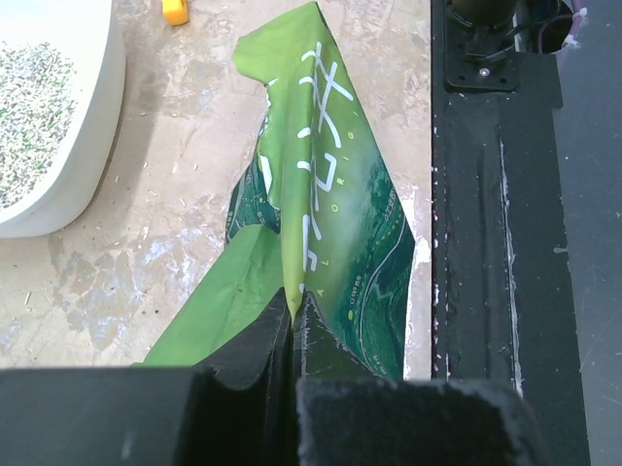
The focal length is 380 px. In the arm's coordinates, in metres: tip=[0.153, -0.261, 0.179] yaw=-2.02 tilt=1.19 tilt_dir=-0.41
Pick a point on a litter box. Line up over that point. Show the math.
Litter box: pixel (81, 28)
Spot straight below the gripper: (296, 298)
Gap right in the image ≈ -0.252 m
Gap up in the image ≈ 0.315 m
Image right, in the arm's axes = (cos(yaw), sin(yaw)) = (cos(-2.02), sin(-2.02)) = (-0.434, -0.901)
Image up, in the arm's axes = (-sin(yaw), cos(yaw)) = (0.901, -0.434)
Move = gap right · image right + gap up · image up = -0.252 · (-0.434, -0.901) + 0.315 · (0.901, -0.434) = (0.393, 0.090) m
Goal = tip + move = (0.153, -0.261) + (0.393, 0.090) = (0.546, -0.171) m
Length of the move = √(0.393² + 0.090²) = 0.403 m
Lined up before moving (within 0.02 m)? 0.403 ≥ 0.02, so no
